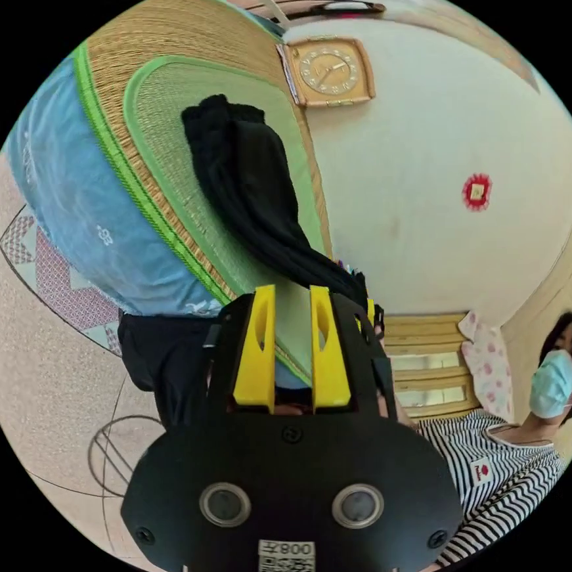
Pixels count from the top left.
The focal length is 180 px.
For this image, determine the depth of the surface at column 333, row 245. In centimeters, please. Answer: 140.8 cm
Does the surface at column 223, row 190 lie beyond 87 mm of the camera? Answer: yes
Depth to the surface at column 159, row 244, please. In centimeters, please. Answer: 16.3 cm
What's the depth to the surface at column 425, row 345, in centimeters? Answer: 152.9 cm
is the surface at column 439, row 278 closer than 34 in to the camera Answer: no
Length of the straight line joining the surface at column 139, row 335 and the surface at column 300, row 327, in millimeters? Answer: 449 mm
